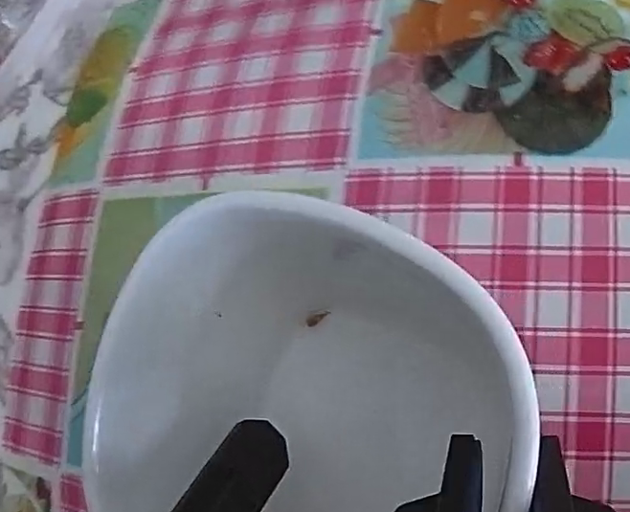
**Please determine whether the point at (56,417) is closer to the camera than the point at (390,239). Answer yes or no.**
no

**Tell me how far into the scene the point at (423,133) sits, measured from the camera.**
Somewhere near 20.7 cm.

**What's the range from the camera to the point at (290,423)?**
Roughly 17.7 cm.

**What's the z-distance of the point at (393,272) from the camera?**
Around 13.1 cm.

**Can you tell how far the point at (509,262) is from the camera?**
The depth is 18.1 cm.

**How far is the point at (173,87) from me, looking through this camera?**
That's 26.6 cm.

